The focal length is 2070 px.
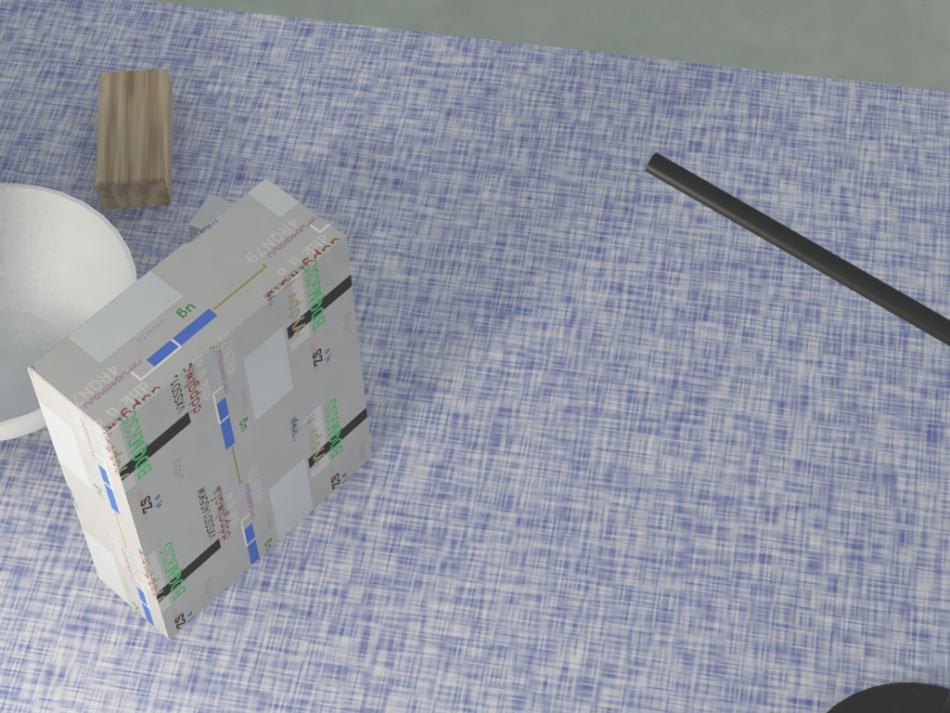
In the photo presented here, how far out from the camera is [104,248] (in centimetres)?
128.8

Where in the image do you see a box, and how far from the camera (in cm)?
(211, 405), 106.5 cm

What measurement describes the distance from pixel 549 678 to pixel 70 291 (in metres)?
0.400

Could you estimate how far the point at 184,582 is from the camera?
3.776 feet

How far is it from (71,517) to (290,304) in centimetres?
24.4

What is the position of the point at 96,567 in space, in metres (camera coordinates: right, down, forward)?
(-0.218, 0.121, 1.190)

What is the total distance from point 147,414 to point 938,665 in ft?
1.521

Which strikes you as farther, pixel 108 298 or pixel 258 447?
pixel 108 298

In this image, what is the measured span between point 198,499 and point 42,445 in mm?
187

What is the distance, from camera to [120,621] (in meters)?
1.184

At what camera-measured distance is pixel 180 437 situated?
106.0 cm

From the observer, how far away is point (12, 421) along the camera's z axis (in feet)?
3.908

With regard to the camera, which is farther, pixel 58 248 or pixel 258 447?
pixel 58 248

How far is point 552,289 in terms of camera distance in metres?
1.317

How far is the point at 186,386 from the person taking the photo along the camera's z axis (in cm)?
103.7

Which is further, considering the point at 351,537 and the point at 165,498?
the point at 351,537

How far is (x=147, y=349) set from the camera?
1.034 metres

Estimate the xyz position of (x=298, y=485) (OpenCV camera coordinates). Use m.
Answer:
(-0.102, 0.074, 1.191)
